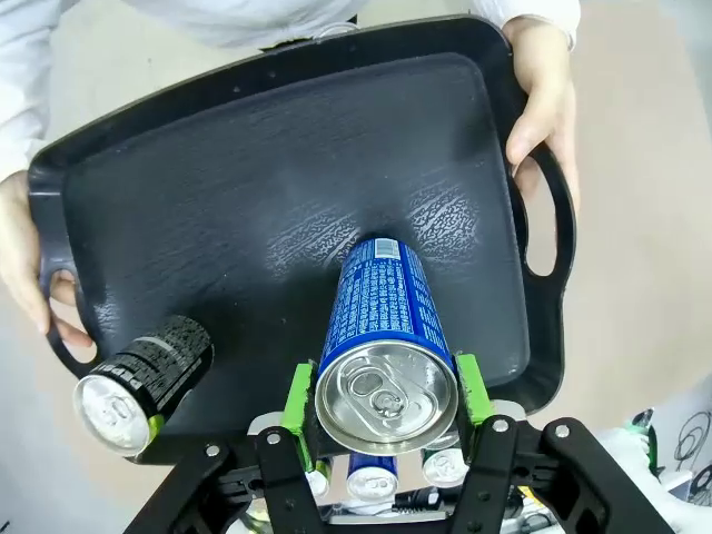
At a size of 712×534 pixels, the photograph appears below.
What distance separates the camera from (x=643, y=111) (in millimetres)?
400

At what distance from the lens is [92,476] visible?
0.58 meters

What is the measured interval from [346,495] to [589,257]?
474 mm

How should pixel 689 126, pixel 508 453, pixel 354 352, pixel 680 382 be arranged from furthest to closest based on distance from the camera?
pixel 680 382 → pixel 689 126 → pixel 354 352 → pixel 508 453

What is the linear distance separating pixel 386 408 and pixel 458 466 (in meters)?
0.27

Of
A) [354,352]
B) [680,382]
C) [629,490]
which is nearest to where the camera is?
[629,490]

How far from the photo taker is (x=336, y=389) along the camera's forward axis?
0.479ft

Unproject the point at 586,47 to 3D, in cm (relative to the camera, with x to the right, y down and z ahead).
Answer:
(28.0, -29.9, 38.5)

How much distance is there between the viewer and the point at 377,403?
14.7 cm

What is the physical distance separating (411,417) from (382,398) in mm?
14

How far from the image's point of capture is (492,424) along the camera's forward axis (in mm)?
111

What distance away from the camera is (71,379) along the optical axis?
0.52 metres

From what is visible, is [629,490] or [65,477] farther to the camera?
[65,477]

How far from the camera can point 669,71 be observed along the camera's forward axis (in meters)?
0.38

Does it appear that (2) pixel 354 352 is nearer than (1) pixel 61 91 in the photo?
Yes

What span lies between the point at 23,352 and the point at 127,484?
0.989 feet

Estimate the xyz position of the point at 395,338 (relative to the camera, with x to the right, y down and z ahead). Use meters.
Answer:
(0.012, 0.019, 0.145)

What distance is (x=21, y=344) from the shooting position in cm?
51.4

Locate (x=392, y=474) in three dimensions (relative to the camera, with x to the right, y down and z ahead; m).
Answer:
(0.029, 0.186, 0.366)

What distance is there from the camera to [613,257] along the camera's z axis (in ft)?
1.47

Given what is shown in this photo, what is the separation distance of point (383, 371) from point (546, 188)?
382 mm

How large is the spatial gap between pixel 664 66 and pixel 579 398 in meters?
0.49

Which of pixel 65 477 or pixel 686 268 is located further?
pixel 65 477
